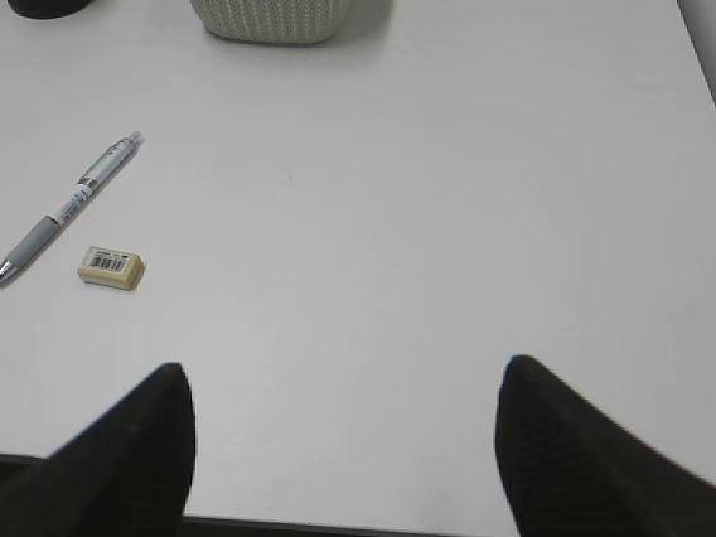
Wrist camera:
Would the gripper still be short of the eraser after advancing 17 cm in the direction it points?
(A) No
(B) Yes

B

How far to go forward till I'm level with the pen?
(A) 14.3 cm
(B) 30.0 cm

B

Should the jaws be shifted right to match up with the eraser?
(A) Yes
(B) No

B

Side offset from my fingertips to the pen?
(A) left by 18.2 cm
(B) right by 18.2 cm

A

